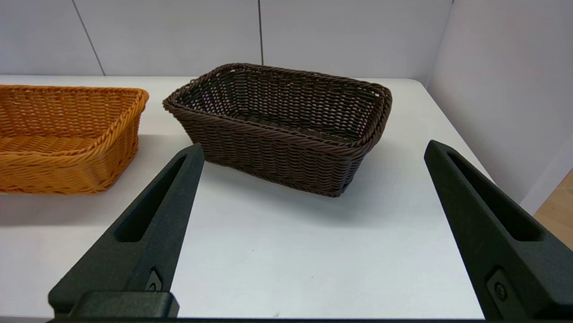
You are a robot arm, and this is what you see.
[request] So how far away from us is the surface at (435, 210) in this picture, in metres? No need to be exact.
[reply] Around 0.36 m.
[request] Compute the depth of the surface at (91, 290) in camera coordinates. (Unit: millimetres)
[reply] Around 63 mm.
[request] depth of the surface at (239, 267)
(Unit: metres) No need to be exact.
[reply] Around 0.30 m.
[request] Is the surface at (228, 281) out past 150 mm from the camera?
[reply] Yep.
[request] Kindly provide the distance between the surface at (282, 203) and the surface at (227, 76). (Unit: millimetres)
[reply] Around 261 mm.
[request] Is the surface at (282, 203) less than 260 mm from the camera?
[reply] Nope.
